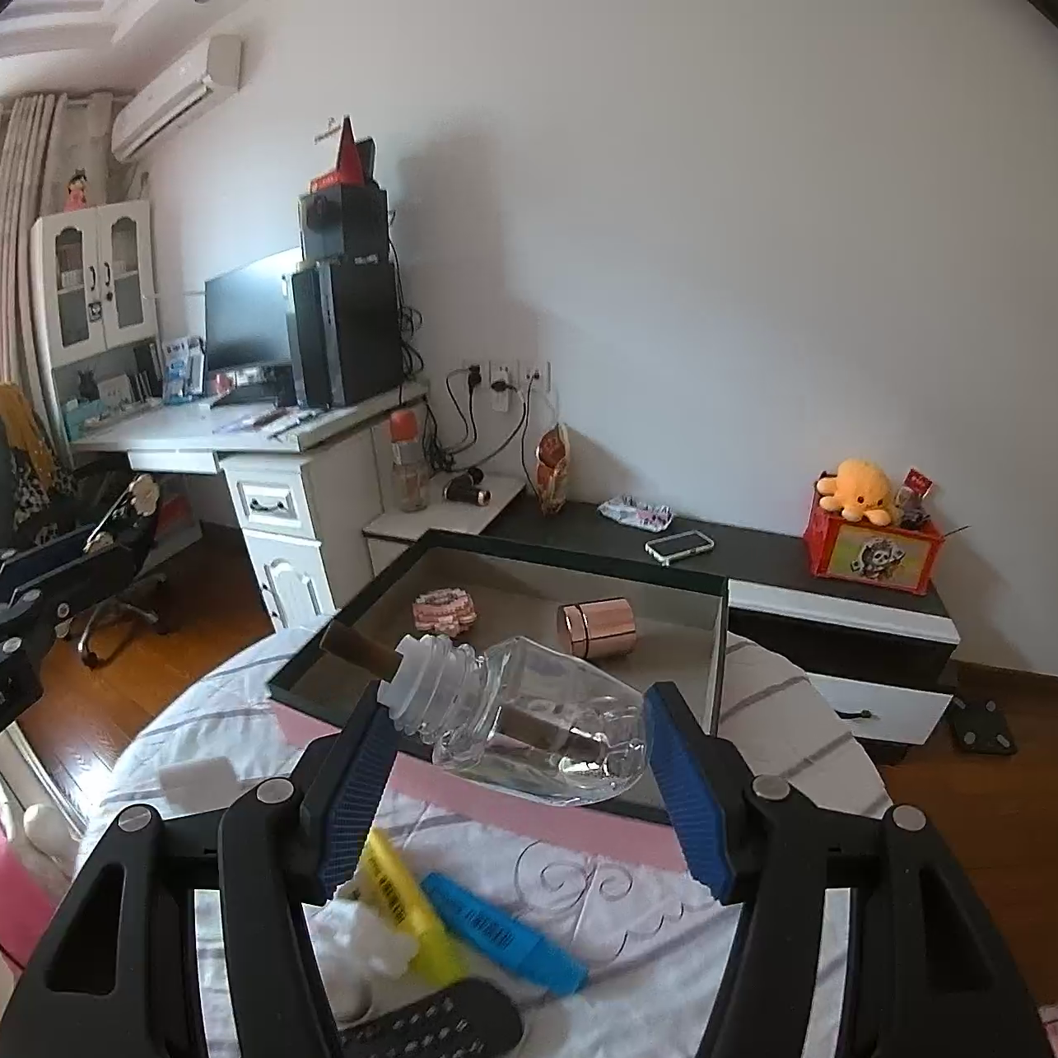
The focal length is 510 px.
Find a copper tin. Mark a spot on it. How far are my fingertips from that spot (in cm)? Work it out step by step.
Where the fingertips would meet: at (522, 704), depth: about 12.9 cm
Copper tin: at (598, 626), depth: about 36.2 cm
Ahead = object depth - fingertip depth = 36.2 - 12.9 = 23.3 cm
Right of the fingertips: about 5.7 cm
Down from the fingertips: about 0.9 cm
Distance = sqrt(ahead^2 + right^2 + down^2) = sqrt(23.3^2 + 5.7^2 + 0.9^2) = 24.0 cm
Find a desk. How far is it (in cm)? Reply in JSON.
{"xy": [264, 445], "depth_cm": 98.8}
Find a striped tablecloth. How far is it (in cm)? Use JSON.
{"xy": [611, 906], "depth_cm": 21.8}
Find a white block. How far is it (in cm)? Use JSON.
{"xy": [194, 783], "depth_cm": 23.6}
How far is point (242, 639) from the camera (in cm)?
151.6
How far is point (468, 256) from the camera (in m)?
1.153
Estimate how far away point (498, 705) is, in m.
0.110
